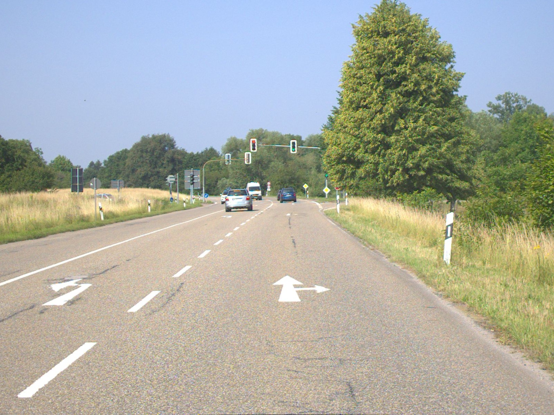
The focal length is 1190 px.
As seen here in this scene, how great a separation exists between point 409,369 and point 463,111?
69358 mm

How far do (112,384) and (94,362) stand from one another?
1.09m

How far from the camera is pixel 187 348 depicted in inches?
444

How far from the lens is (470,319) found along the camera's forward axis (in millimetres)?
13662

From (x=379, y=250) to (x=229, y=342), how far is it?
16007 mm

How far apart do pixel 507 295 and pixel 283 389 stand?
735 cm

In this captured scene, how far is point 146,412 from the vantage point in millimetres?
8120

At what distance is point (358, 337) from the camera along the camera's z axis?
470 inches

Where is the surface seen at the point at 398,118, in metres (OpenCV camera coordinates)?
(7.74, -5.62, 75.53)

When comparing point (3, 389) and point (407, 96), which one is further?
point (407, 96)

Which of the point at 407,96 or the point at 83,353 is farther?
the point at 407,96

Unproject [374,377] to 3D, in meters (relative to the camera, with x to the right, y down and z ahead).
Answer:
(0.79, 1.36, 9.55)

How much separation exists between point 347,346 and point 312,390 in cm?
248

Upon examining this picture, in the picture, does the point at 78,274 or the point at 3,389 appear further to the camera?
the point at 78,274

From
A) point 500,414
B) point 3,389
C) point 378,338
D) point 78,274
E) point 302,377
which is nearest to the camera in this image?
point 500,414

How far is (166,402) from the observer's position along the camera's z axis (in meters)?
8.46

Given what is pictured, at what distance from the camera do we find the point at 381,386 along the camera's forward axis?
900 centimetres

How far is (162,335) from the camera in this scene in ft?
40.0

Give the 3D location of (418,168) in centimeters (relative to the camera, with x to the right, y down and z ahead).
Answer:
(894, -248, 7496)

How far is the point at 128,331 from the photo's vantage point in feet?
40.9

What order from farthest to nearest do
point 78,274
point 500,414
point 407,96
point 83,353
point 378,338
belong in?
point 407,96 → point 78,274 → point 378,338 → point 83,353 → point 500,414

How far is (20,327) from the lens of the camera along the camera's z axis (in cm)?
1306

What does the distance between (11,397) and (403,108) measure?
6744 cm
